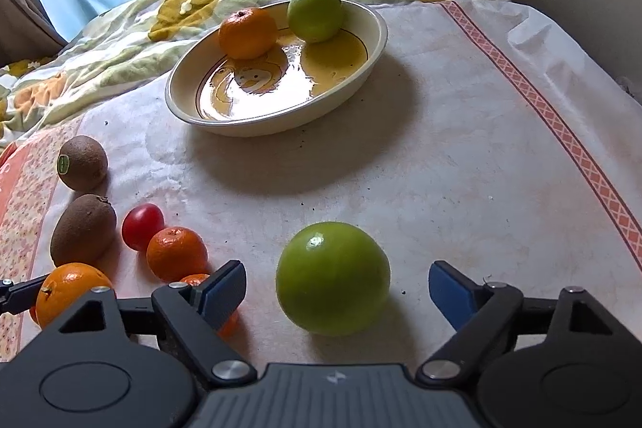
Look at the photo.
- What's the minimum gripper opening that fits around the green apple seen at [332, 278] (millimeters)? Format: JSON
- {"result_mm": 42}
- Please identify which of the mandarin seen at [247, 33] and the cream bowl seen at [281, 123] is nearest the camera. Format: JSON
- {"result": "cream bowl"}
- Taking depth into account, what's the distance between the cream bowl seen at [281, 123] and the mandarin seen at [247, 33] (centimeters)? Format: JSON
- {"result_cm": 13.0}
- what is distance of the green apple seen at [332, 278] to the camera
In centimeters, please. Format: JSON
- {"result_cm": 11.6}
